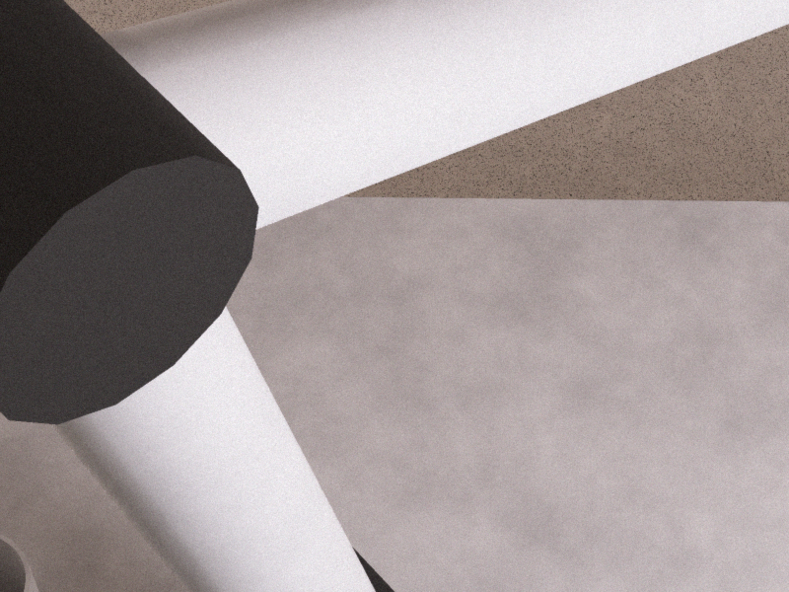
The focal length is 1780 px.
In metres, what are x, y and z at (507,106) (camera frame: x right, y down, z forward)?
(0.044, -0.073, 0.686)

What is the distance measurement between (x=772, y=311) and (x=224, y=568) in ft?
2.201

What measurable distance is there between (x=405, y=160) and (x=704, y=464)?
65.4 centimetres

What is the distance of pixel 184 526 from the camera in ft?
2.376

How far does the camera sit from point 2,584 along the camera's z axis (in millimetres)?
1177

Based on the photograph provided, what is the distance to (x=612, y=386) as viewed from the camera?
1.291 metres

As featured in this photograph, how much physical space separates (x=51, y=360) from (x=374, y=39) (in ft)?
0.567

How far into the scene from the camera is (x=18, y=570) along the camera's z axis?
3.762 feet

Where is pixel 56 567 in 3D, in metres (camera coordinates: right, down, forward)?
(-0.229, 0.184, 1.207)

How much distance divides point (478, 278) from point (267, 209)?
748 mm

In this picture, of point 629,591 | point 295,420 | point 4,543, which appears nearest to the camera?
point 4,543

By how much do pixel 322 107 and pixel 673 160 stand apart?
5.377 ft

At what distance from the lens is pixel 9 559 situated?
1140 millimetres

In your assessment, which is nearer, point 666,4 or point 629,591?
point 666,4

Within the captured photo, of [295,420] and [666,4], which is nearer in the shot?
[666,4]

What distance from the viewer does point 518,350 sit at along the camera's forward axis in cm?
130.9

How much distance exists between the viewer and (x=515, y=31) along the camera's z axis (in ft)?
2.229

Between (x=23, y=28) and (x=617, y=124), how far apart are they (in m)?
1.742

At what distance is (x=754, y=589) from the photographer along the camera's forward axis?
3.924ft

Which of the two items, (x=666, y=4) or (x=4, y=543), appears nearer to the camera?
(x=666, y=4)

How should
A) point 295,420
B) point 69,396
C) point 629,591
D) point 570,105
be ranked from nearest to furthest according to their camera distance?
point 69,396 < point 570,105 < point 629,591 < point 295,420

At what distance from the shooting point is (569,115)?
7.360 feet

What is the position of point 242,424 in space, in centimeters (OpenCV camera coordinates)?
(-5.9, 5.0, 68.9)
